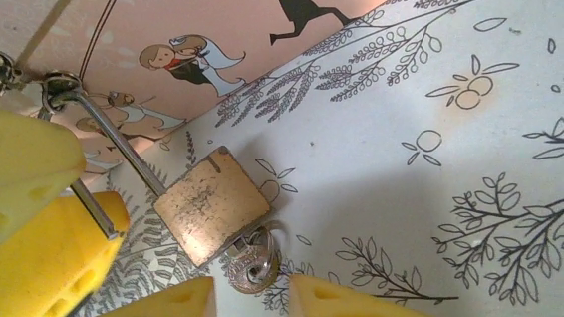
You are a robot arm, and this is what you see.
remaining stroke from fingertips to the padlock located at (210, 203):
2.9 centimetres
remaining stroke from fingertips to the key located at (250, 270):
2.5 centimetres
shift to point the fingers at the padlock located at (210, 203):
1.2 centimetres left / 0.8 centimetres up
